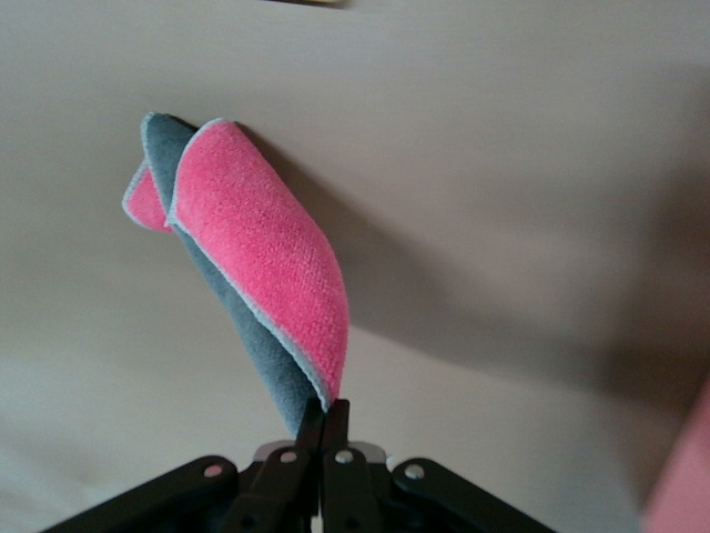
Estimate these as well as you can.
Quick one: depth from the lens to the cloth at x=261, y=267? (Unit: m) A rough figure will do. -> about 0.18 m
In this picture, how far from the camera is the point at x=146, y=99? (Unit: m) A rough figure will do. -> about 0.29 m
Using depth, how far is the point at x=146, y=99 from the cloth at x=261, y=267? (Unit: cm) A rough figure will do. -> about 19 cm
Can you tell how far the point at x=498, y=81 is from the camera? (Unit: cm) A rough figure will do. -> about 23 cm
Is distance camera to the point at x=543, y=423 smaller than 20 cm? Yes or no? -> no
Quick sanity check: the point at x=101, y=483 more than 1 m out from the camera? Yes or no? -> no
